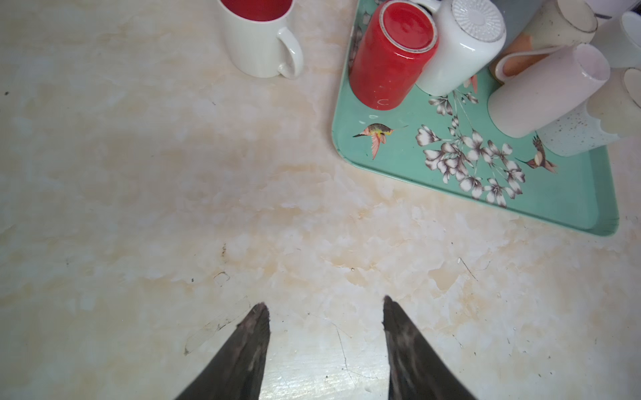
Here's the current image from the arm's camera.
The z-distance from the camera to point <96, 120> is 0.249 m.
Point <549, 15> sits 0.299 m from the camera.
Point <449, 279> sits 0.280 m from the camera.
From the lens, point <273, 257> is about 0.249 m away.
A string stretched from point <263, 146> to point <449, 279> would measure 0.277 m.
The distance from the camera to point <365, 92> is 0.300 m.
A straight line from point <273, 257> to point <365, 92> would be 0.228 m long.
The real-world distance between point <96, 120> and point <549, 15> is approximately 0.578 m.
